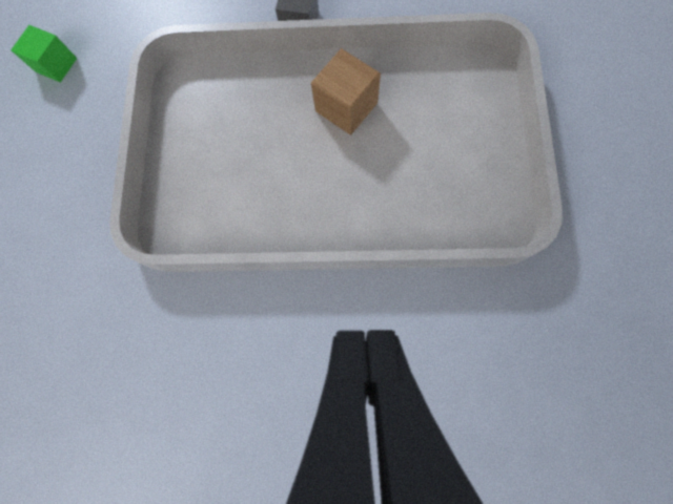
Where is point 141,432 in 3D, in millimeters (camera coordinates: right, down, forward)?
(-121, 112, 253)

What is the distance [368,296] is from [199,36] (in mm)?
223

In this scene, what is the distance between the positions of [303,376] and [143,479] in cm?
11.3

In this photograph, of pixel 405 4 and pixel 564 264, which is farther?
pixel 405 4

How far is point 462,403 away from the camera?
0.249 m

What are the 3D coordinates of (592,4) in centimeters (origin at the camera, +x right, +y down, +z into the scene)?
(19.6, -19.0, 31.2)

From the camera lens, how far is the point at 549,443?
24.2cm

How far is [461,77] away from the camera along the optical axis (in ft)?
0.980

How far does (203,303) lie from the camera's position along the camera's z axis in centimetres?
27.0

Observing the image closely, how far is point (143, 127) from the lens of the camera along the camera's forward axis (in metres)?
0.292

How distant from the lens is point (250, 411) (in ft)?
0.830

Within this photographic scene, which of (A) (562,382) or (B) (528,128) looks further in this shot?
(B) (528,128)

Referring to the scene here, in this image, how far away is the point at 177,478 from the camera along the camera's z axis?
0.246 m

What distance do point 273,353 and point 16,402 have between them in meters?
0.167

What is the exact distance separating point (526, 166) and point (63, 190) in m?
0.328

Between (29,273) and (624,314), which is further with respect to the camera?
(29,273)

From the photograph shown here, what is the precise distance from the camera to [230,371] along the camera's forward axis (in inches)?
10.21
